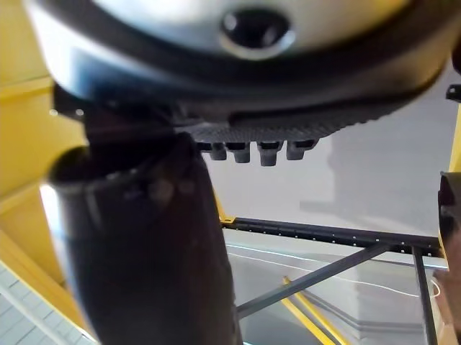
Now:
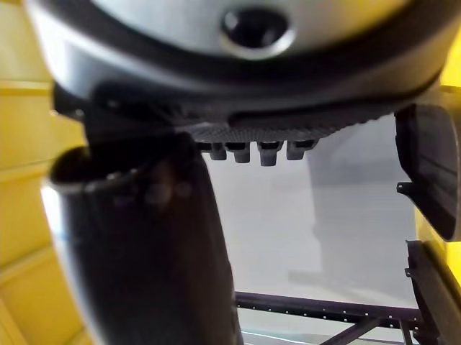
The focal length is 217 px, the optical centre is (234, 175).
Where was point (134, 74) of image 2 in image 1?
moved
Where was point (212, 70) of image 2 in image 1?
moved
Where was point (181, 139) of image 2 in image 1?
on the gripper
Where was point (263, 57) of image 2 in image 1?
moved
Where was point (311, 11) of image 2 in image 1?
moved
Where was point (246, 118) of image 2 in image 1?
on the gripper
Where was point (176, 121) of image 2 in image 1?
on the gripper
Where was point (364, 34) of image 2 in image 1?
on the gripper
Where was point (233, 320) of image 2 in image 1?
on the gripper
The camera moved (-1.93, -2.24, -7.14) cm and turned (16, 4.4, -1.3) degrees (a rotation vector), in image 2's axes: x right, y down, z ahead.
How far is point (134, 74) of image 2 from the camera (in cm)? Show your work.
In image 1: it moved, so can't triangulate
Estimated depth ~ 6.3 cm
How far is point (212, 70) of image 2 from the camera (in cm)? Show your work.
In image 1: it moved, so can't triangulate
Estimated depth ~ 6.4 cm
